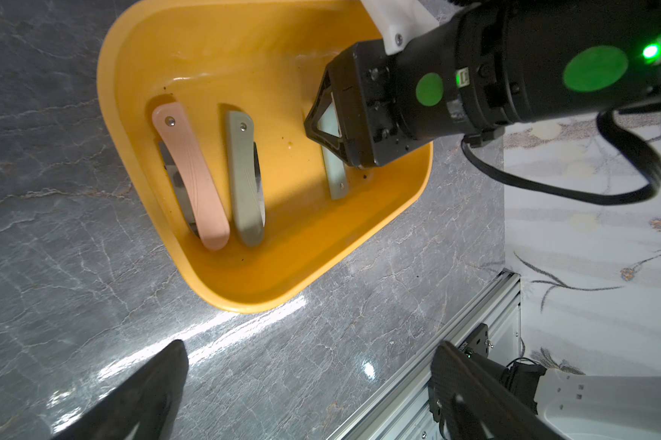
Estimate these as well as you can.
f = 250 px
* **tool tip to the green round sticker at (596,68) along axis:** 3.7 cm
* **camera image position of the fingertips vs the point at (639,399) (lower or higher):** Higher
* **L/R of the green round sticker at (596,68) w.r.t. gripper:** Right
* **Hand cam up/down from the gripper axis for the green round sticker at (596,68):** Up
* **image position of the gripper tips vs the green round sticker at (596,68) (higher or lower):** Lower
